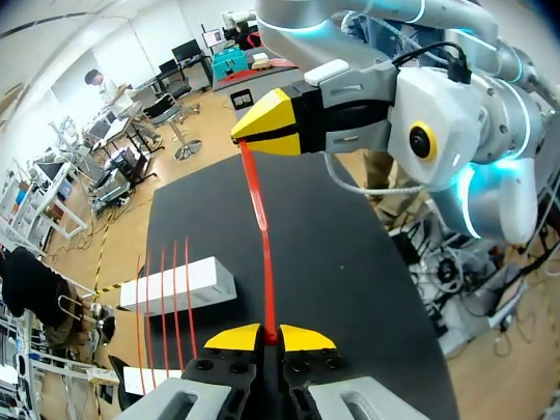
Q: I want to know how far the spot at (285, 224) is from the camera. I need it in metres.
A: The camera is 0.574 metres from the spot at (285, 224).
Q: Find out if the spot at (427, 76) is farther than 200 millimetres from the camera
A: no
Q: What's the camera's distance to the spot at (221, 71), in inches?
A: About 59.6 inches from the camera.
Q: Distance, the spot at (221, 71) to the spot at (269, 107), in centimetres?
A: Just about 182.0 centimetres.
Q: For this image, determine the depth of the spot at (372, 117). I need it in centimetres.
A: 15.7 centimetres.
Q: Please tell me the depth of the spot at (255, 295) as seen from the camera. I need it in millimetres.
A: 472 millimetres, roughly.
